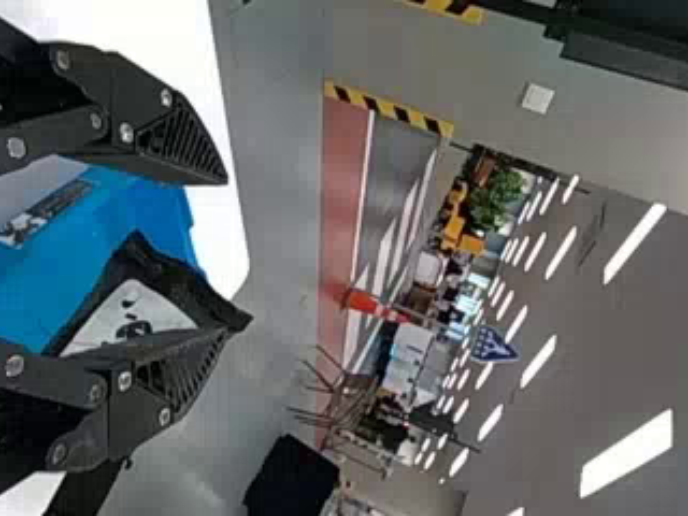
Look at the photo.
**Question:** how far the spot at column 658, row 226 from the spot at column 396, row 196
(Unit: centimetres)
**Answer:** 283.7 centimetres

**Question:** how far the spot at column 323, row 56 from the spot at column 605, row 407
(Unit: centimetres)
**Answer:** 355.6 centimetres

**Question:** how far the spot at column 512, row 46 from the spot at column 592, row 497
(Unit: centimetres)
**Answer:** 333.9 centimetres

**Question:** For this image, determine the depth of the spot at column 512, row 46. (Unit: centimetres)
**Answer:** 208.6 centimetres

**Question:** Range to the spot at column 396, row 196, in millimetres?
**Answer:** 5741 millimetres

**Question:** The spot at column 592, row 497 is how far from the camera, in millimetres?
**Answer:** 3439 millimetres

